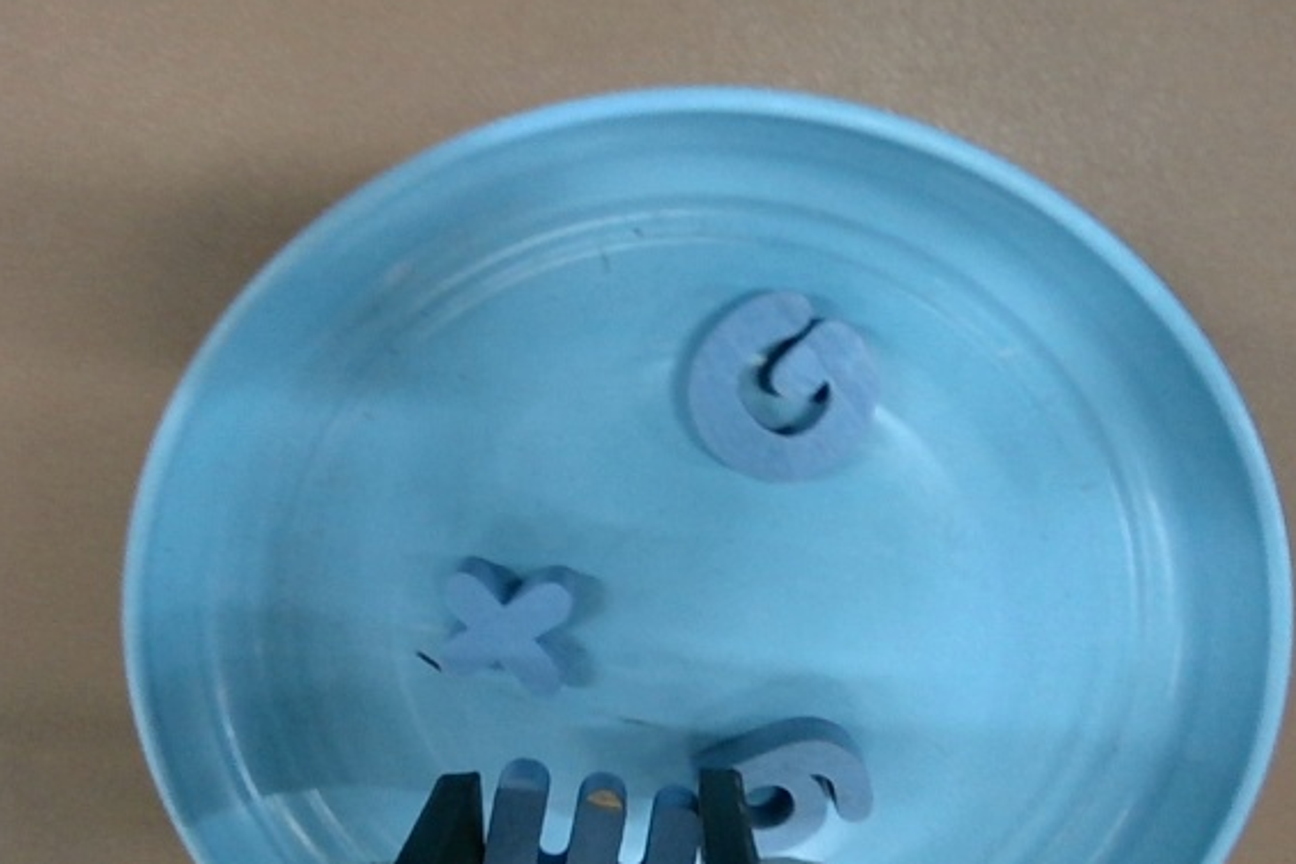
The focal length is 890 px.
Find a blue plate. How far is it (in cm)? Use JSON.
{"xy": [1032, 596], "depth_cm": 16.5}
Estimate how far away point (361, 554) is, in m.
0.170
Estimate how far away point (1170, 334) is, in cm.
12.9
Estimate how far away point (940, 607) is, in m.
0.168
